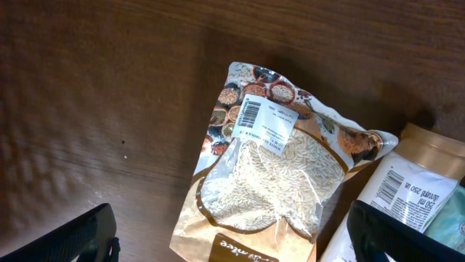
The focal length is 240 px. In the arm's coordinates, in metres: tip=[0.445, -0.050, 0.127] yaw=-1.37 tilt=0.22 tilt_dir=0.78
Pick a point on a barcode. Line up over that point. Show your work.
Barcode: at (248, 117)
Spot straight below the gripper: (248, 134)
Offset right in the picture ~ 0.000 m
Offset up in the picture ~ 0.015 m
Picture right, in the arm's axes = (cos(yaw), sin(yaw)) = (cos(-1.37), sin(-1.37)) = (0.199, -0.980)
Picture up, in the arm's axes = (-sin(yaw), cos(yaw)) = (0.980, 0.199)
Move = offset right * picture right + offset up * picture up = 0.000 * (0.199, -0.980) + 0.015 * (0.980, 0.199) = (0.015, 0.003) m
Goal = tip + move = (0.445, -0.050) + (0.015, 0.003) = (0.460, -0.047) m
Distance to move = sqrt(0.015**2 + 0.003**2) = 0.015 m
Lined up to begin with (within 0.02 m)? 0.015 < 0.02, so yes
